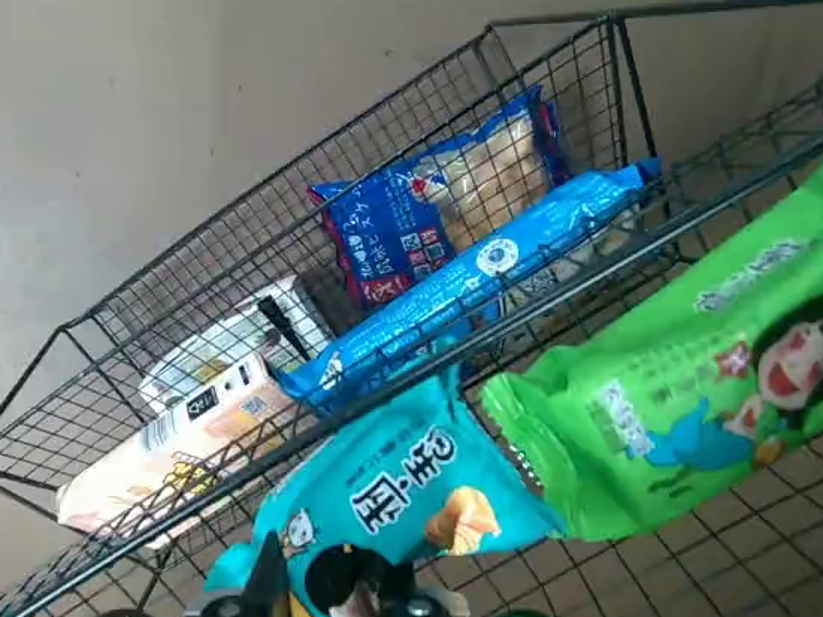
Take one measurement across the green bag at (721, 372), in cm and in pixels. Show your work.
True size: about 4.8 cm
Endpoints: (664, 287), (778, 457)
Size in the image = sqrt((778 - 664)^2 + (457 - 287)^2) = 205 px
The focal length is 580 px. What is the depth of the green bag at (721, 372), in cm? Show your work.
Depth = focal length * true size / size in the image = 580 * 4.8 / 205 = 13.6 cm
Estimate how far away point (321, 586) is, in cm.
13.4
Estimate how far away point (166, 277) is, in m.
0.50
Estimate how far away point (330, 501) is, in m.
0.14
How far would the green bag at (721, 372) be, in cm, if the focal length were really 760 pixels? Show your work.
Depth = focal length * true size / size in the image = 760 * 4.8 / 205 = 17.8 cm
